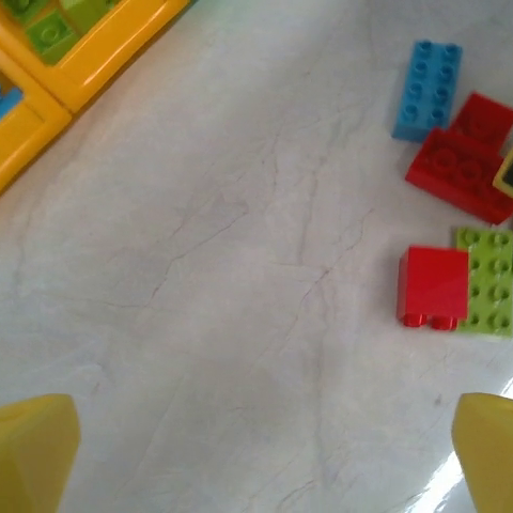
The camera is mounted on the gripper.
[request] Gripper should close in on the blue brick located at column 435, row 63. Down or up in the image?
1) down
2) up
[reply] 2
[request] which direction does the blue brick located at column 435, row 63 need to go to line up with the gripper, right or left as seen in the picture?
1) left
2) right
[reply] 1
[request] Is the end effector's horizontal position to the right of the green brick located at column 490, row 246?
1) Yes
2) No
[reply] 2
